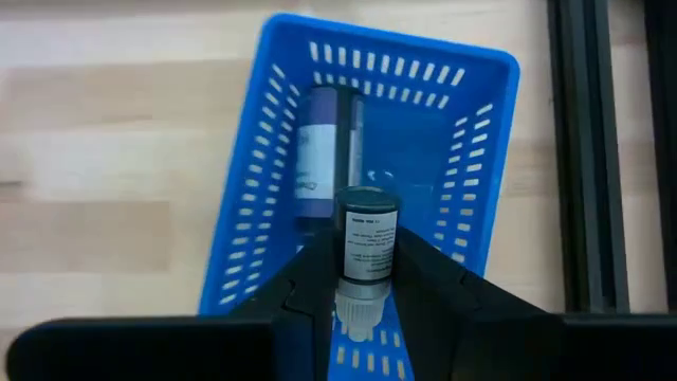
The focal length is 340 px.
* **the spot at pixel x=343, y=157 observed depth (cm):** 17.3
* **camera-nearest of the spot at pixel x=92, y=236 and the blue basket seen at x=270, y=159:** blue basket seen at x=270, y=159
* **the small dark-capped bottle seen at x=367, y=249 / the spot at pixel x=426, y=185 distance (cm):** 12.0
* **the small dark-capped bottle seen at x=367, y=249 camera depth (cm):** 9.3
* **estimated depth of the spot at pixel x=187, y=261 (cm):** 21.0
